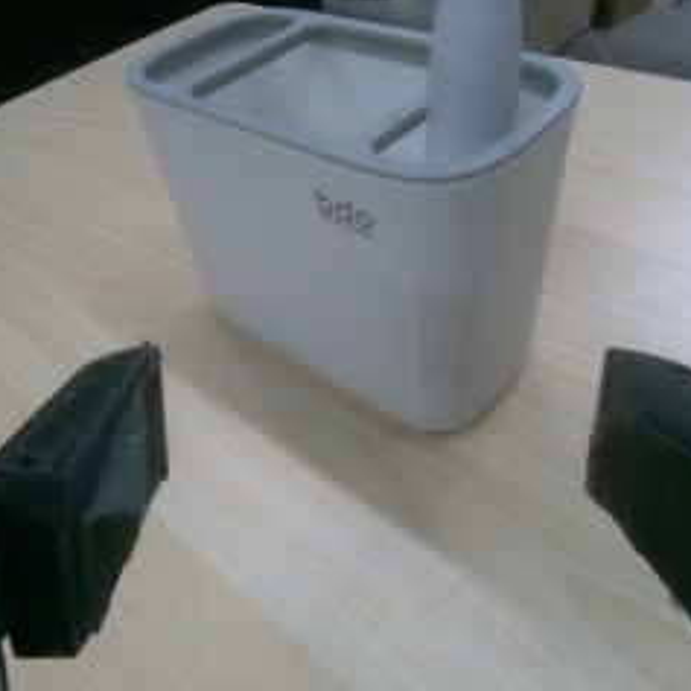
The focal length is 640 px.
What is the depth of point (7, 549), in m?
0.065
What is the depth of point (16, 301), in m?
0.321
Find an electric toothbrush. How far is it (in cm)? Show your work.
Pixel: (476, 27)
Opposite edges: (429, 75), (516, 78)
Apparent size = sqrt((516 - 429)^2 + (78 - 75)^2) = 87 px
Physical size: about 2.2 cm
Depth = focal length * physical size / apparent size = 640 * 2.2 / 87 = 16.2 cm
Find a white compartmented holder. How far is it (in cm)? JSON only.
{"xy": [368, 249], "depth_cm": 17.9}
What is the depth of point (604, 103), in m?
0.392
